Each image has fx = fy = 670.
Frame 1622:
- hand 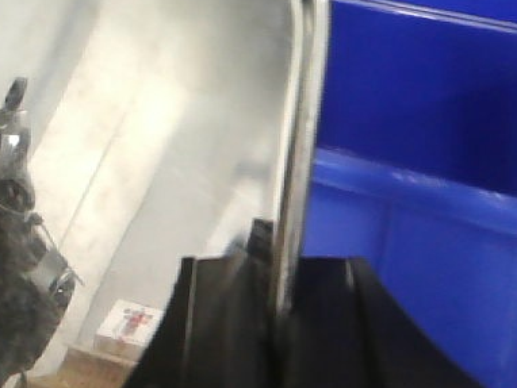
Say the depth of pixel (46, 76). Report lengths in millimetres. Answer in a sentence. The distance between the camera and pixel (46, 76) comes out to 168 millimetres.
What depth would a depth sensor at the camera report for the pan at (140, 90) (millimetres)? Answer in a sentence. The distance from the camera to the pan at (140, 90) is 162 millimetres.
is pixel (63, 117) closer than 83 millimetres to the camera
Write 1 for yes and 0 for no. 0
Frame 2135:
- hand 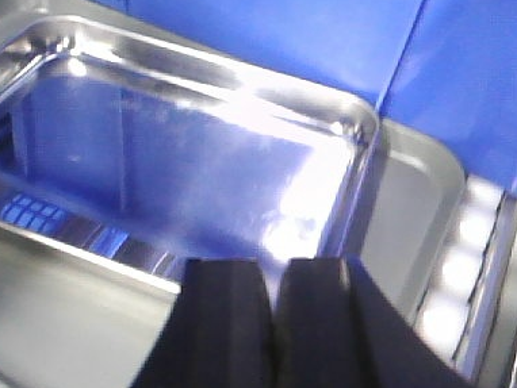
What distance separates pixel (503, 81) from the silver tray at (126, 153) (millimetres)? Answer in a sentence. The vector from pixel (503, 81) to the silver tray at (126, 153) has a length of 214 millimetres.
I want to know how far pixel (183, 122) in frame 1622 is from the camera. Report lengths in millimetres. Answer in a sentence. As far as I can tell, pixel (183, 122) in frame 1622 is 157 millimetres from the camera.
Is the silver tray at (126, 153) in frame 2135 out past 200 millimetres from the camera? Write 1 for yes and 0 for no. 1
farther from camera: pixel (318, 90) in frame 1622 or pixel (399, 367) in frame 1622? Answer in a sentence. Of pixel (318, 90) in frame 1622 and pixel (399, 367) in frame 1622, the more distant from the viewpoint is pixel (318, 90) in frame 1622.
